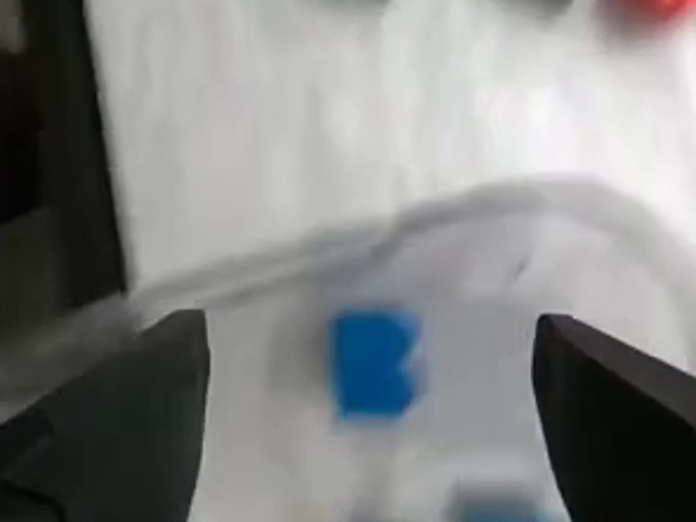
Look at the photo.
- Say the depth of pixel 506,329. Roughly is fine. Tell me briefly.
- Pixel 506,329 sits 25 centimetres from the camera.
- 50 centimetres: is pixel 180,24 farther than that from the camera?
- no
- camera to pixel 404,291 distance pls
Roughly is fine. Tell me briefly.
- Pixel 404,291 lies at roughly 25 centimetres from the camera.
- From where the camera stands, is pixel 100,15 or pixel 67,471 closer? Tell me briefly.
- Of pixel 67,471 and pixel 100,15, the one nearer the lens is pixel 67,471.
